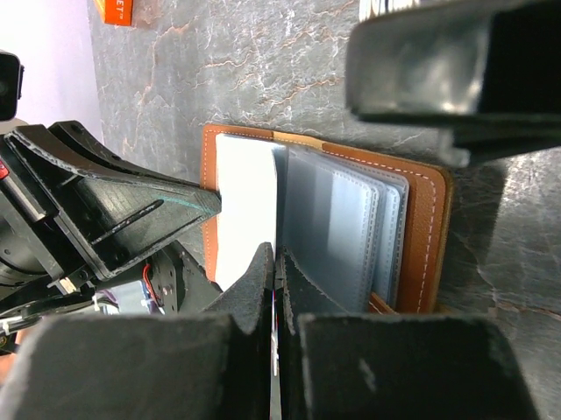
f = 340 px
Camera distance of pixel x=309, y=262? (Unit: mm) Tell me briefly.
Approximately 147 millimetres.

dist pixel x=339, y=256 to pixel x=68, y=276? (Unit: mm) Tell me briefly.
About 160 millimetres.

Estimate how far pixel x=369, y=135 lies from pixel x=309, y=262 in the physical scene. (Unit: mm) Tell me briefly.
Just about 58 millimetres.

